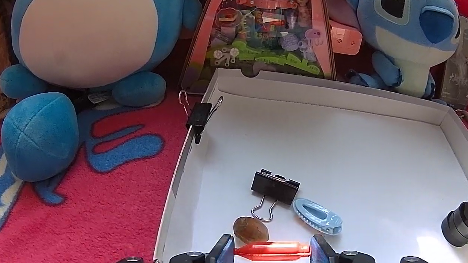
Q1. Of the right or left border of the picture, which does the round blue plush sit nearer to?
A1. left

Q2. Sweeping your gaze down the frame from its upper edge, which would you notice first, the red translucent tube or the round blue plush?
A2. the round blue plush

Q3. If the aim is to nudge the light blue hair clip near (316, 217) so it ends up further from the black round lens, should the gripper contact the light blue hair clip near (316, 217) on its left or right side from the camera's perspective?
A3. right

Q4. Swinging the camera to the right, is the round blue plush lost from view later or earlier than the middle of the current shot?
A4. earlier

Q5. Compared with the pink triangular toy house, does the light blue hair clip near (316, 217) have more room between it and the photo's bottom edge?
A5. no

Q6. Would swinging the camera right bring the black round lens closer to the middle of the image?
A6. yes

